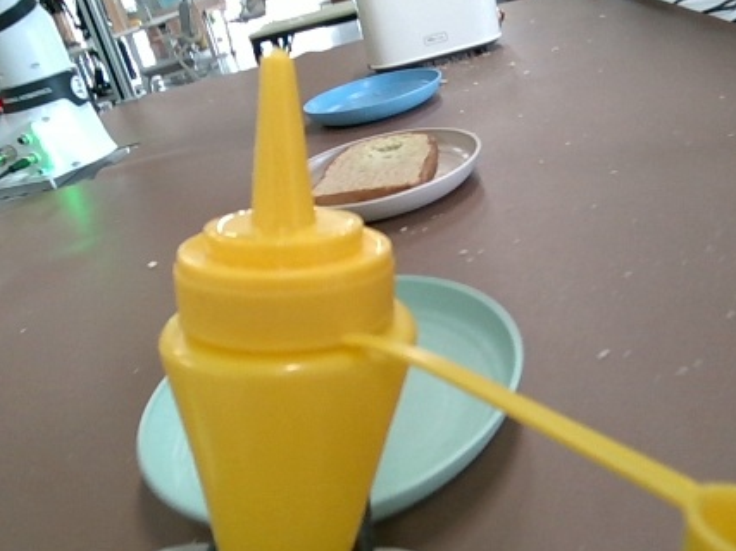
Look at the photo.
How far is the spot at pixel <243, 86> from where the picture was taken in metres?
1.411
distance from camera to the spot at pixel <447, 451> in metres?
0.298
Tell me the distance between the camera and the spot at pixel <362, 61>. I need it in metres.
1.334
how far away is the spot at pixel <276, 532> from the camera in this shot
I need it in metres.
0.106
